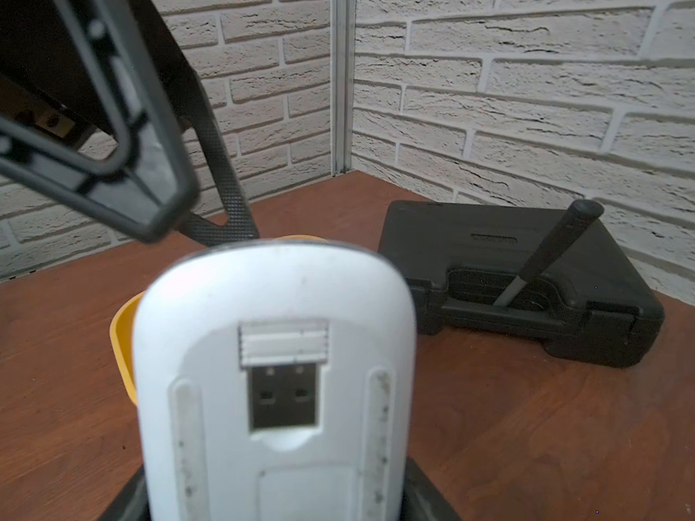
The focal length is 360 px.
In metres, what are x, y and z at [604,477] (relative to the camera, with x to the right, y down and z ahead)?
(0.175, 0.143, 0.288)

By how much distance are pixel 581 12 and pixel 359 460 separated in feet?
1.873

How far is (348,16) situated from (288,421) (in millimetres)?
828

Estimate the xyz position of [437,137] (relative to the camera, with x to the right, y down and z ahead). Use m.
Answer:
(0.148, -0.198, 0.686)

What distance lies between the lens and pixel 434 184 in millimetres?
718

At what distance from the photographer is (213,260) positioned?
0.058 meters

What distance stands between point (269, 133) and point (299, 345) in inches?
30.49

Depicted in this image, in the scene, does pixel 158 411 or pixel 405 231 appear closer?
pixel 158 411

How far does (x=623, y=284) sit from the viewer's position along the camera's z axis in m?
0.367

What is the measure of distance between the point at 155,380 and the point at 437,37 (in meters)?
0.697

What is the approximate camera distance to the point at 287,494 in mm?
62

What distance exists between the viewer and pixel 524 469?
11.28 inches

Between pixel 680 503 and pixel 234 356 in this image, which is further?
pixel 680 503

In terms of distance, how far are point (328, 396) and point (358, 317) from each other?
0.014m

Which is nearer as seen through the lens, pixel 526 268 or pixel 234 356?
pixel 234 356

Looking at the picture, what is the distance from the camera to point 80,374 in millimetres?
326

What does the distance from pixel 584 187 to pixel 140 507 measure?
0.590 metres

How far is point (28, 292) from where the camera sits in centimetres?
41.9

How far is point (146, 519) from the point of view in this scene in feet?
0.207

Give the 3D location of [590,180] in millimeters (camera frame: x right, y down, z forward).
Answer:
(295, -91, 526)

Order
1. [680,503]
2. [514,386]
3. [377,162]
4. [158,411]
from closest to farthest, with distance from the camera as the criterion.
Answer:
[158,411], [680,503], [514,386], [377,162]

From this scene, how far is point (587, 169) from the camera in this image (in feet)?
1.723

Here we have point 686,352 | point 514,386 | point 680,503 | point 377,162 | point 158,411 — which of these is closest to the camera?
point 158,411
